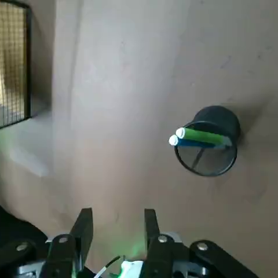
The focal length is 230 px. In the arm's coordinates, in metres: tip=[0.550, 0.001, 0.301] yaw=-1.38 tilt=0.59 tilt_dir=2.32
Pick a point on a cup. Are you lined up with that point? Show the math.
Cup: pixel (223, 121)
Going straight down, the gripper lands at: (200, 122)
Error right in the picture ≈ 0.029 m
Error up in the picture ≈ -0.002 m
Picture right, in the arm's axes = (cos(yaw), sin(yaw)) = (cos(-1.38), sin(-1.38)) = (0.190, -0.982)
Picture up, in the arm's axes = (-sin(yaw), cos(yaw)) = (0.982, 0.190)
Move = error right * picture right + error up * picture up = 0.029 * (0.190, -0.982) + (-0.002) * (0.982, 0.190) = (0.004, -0.029) m
Goal = tip + move = (0.550, 0.001) + (0.004, -0.029) = (0.554, -0.028) m
Length of the move = sqrt(0.004^2 + (-0.029)^2) = 0.029 m
Lined up (within 0.02 m)? 0.029 >= 0.02, so no
